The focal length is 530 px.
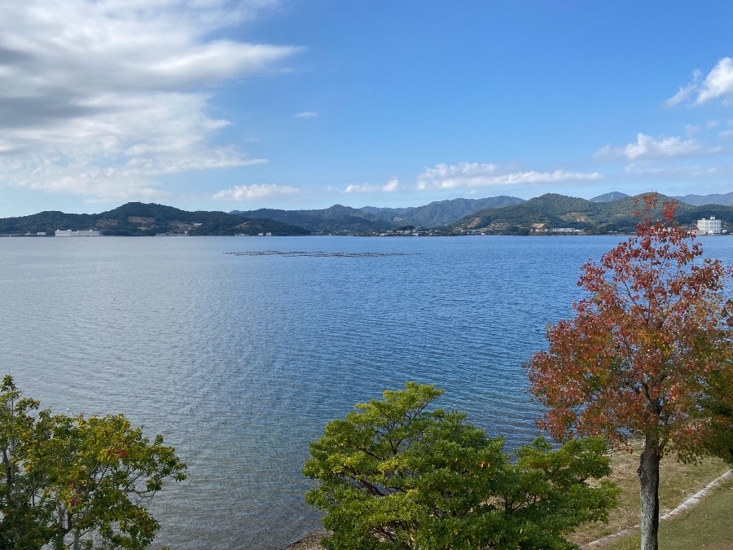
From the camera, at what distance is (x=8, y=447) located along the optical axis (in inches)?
770

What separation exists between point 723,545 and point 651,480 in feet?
16.1

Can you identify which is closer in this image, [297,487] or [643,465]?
[643,465]

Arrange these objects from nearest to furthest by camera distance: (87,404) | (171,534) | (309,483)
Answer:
(171,534)
(309,483)
(87,404)

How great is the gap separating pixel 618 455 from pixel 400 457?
25.4m

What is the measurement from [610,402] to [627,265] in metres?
4.62

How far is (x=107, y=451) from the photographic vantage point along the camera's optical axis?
54.2ft

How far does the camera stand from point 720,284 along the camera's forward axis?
56.7 feet

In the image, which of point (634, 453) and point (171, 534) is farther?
point (634, 453)

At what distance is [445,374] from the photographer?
51.7 m

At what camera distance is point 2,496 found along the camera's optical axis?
17188 millimetres

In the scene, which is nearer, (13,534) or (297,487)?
(13,534)

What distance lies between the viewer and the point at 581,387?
18047 millimetres

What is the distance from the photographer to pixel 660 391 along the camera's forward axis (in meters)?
17.2

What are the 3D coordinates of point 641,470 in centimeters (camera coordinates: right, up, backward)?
(1009, -717, -1953)

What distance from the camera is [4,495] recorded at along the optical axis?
17.1 meters

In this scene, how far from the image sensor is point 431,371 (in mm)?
52844

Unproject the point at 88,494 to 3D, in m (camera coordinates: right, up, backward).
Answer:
(-8.86, -6.98, -16.95)

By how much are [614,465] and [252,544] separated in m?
22.9

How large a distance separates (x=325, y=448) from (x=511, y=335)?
51.9 metres

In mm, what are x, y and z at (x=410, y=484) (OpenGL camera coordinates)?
(1362, -6544, -16641)

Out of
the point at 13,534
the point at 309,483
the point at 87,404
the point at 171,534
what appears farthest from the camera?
the point at 87,404

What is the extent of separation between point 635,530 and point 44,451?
24532mm
